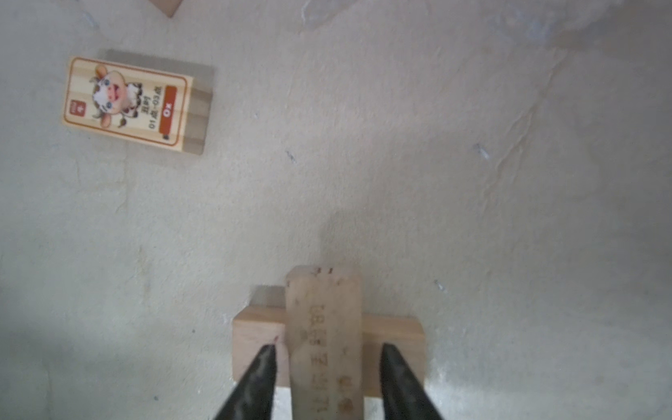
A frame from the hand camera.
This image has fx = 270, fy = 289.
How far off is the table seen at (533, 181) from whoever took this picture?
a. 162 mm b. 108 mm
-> b.
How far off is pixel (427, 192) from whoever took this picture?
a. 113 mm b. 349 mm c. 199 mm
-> a.
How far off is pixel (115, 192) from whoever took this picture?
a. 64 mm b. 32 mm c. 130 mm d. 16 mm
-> c.
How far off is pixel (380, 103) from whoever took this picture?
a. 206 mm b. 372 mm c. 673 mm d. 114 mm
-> d.
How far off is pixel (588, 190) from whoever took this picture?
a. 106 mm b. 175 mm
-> a.
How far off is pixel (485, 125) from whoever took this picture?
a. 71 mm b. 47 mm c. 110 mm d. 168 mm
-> c.
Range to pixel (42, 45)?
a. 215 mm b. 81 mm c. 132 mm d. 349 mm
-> c.
